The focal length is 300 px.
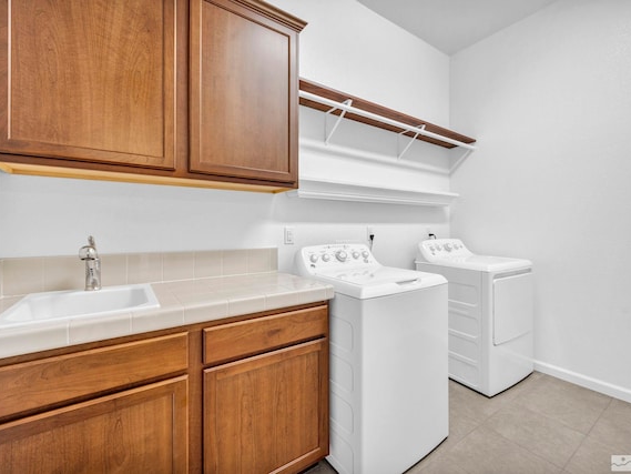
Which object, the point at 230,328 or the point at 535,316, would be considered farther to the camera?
the point at 535,316

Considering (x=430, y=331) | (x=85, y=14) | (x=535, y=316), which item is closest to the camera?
(x=85, y=14)

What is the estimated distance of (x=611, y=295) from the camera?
2.05 metres

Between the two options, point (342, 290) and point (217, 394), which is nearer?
point (217, 394)

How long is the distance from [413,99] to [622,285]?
7.03 ft

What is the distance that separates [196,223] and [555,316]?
8.88 ft

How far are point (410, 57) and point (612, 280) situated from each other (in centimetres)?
239

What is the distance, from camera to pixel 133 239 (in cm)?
152

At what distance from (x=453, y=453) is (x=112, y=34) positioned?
2.44m

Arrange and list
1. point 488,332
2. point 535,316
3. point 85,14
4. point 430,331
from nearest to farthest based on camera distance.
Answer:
point 85,14, point 430,331, point 488,332, point 535,316

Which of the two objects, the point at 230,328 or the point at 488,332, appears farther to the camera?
the point at 488,332

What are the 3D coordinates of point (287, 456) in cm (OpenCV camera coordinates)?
(-12, 96, 133)

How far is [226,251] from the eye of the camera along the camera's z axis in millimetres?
1759

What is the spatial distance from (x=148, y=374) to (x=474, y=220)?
2853 mm

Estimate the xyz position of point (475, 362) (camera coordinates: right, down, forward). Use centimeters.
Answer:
(115, 90, 213)

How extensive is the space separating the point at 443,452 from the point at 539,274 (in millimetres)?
1650

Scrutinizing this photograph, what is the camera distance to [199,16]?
133 centimetres

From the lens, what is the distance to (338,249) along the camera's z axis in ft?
6.56

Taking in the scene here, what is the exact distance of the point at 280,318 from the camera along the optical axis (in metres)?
1.30

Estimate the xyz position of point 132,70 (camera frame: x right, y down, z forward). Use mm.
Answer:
(-720, -657, 1218)

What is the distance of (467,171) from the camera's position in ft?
9.63

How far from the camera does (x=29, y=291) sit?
1295mm

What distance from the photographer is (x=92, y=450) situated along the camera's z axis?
0.94 m
